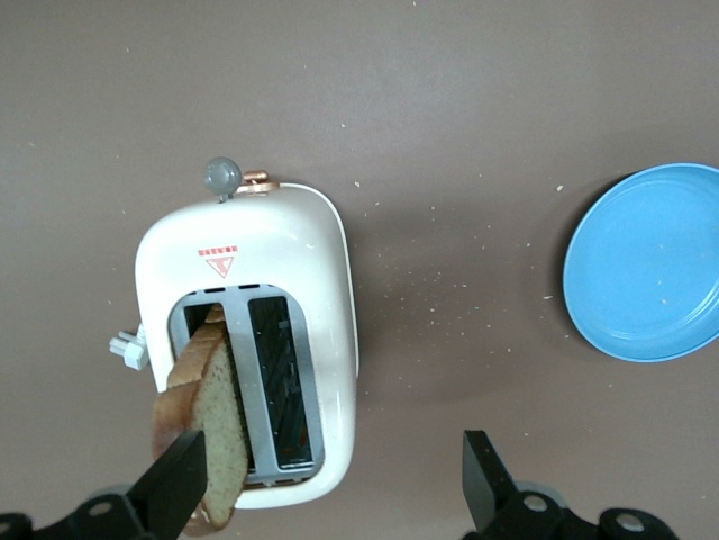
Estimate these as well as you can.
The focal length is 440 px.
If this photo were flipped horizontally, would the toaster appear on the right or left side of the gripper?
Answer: right
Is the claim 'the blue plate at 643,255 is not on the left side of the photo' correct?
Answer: yes
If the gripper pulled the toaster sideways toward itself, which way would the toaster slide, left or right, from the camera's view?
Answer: right
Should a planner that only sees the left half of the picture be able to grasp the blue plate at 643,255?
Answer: no
